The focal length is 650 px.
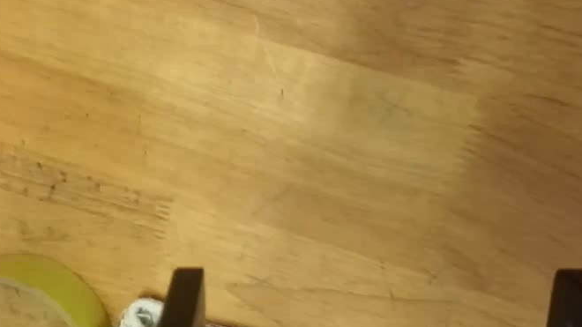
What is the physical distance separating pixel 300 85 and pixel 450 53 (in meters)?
0.057

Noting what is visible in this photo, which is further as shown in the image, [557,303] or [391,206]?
[391,206]

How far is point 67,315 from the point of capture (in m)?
0.291

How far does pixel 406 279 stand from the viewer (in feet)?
0.899

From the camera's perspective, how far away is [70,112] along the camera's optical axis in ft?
0.928

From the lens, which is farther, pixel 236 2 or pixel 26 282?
pixel 26 282

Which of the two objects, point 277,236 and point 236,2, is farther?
point 277,236

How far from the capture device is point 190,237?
290mm

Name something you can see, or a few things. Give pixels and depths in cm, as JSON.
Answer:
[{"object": "yellow tape roll", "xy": [43, 281], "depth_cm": 29.6}]

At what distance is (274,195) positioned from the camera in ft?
0.901

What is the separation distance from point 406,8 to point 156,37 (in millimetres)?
100

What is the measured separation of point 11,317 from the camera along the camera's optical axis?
0.326 m

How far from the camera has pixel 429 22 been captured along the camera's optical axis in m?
0.242

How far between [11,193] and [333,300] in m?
0.161

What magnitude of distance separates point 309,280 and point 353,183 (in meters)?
0.050

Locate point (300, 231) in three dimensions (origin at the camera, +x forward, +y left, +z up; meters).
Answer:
(0.277, -0.004, -0.029)

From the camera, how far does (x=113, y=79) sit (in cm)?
27.4

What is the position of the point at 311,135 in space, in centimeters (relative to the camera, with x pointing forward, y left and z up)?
(26.3, -0.8, 1.1)
